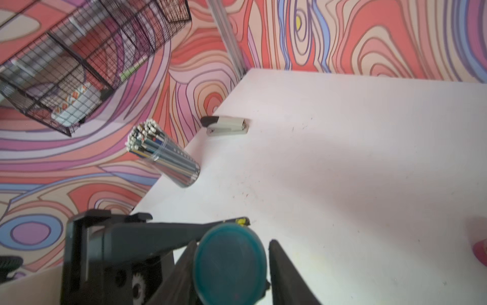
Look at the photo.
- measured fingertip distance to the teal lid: 0.8 inches
